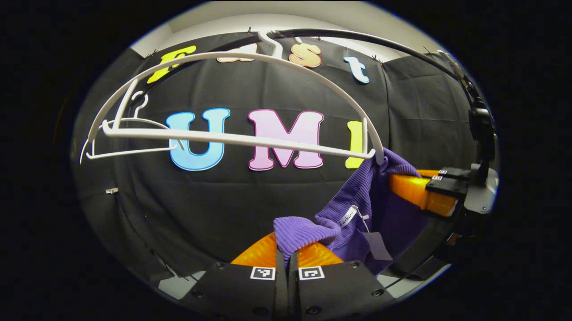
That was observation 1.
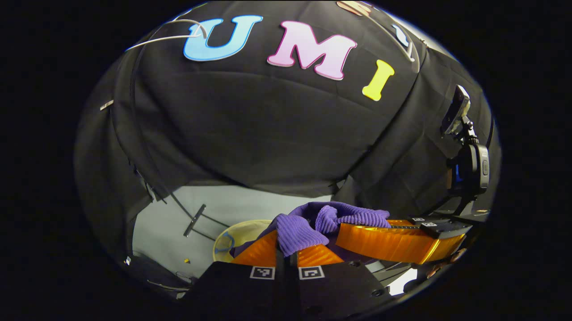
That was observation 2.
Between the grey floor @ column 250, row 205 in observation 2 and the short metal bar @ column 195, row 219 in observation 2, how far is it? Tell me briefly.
approx 41.3 centimetres
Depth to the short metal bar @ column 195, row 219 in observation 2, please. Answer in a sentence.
Its depth is about 74.3 centimetres.
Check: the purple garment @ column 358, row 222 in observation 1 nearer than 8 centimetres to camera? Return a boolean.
False
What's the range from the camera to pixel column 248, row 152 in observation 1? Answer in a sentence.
Its depth is about 61.6 centimetres.
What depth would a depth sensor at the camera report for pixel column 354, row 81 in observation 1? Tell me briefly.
68.4 centimetres, roughly.
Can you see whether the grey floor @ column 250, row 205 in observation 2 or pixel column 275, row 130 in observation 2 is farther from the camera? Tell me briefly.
the grey floor @ column 250, row 205 in observation 2
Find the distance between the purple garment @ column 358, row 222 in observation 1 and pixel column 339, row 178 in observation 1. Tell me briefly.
Somewhere around 61.7 centimetres.
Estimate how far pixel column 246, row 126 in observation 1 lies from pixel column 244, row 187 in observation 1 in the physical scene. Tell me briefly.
About 31.2 centimetres, straight-line.
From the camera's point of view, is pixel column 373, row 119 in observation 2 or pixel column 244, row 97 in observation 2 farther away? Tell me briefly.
Probably pixel column 373, row 119 in observation 2.
